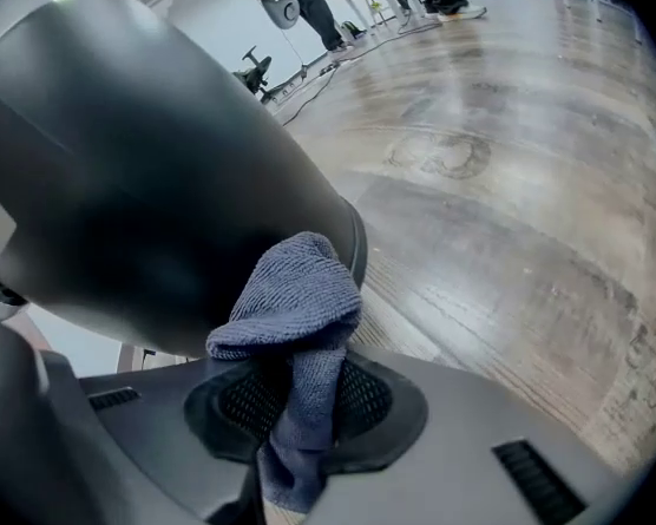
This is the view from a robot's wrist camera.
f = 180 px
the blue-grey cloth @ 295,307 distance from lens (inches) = 2.8
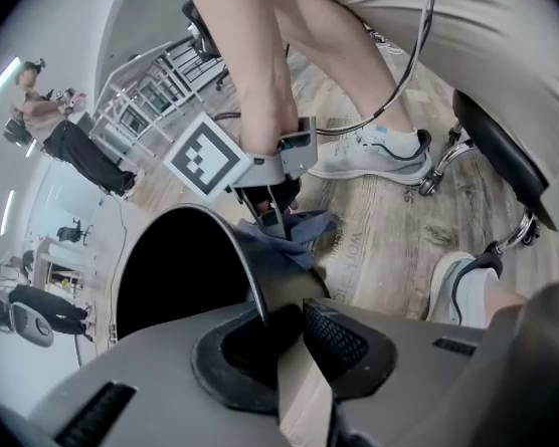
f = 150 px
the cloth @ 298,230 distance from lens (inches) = 9.0
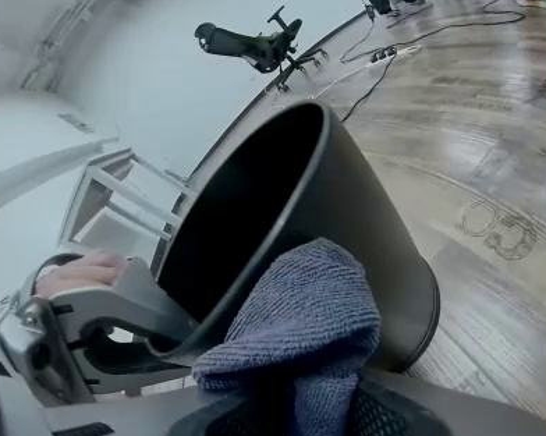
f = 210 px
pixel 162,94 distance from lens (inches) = 114.6
